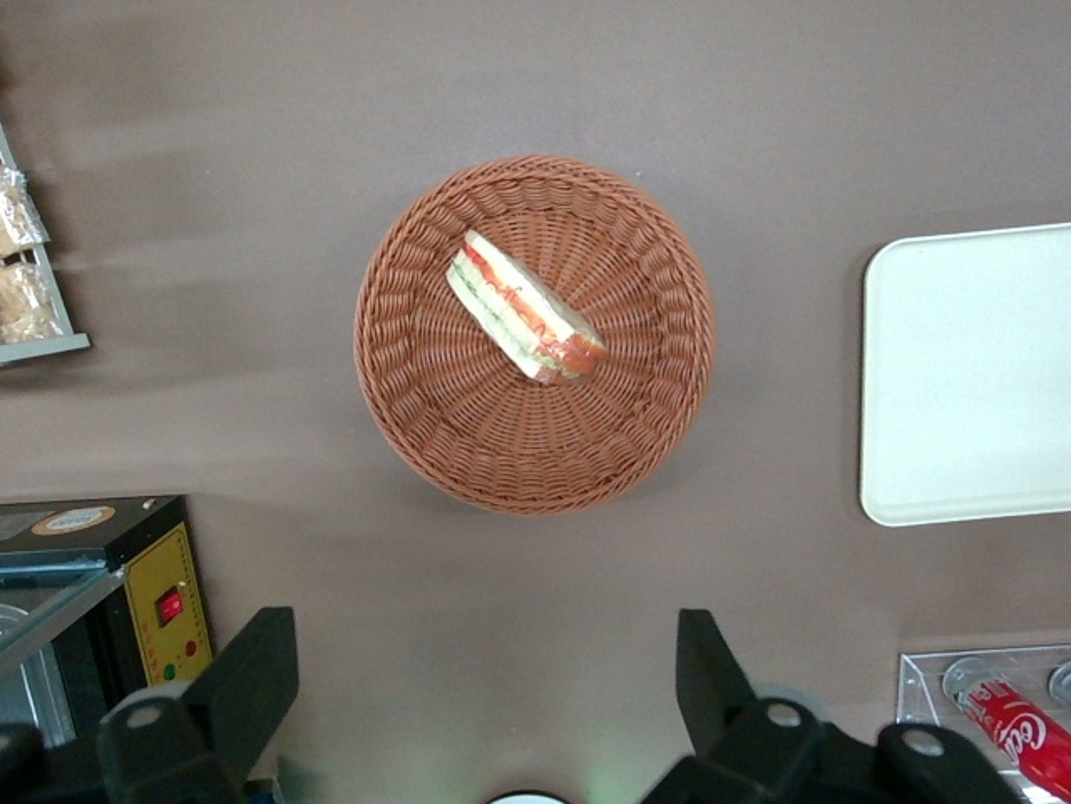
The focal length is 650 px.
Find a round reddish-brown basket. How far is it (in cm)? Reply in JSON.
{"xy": [417, 417], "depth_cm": 57.0}
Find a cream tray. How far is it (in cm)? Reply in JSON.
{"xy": [969, 377], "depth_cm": 58.6}
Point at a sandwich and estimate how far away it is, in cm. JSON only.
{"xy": [522, 312], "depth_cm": 46.9}
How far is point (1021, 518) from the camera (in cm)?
61.8
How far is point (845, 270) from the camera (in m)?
0.57
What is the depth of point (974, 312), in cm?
57.2
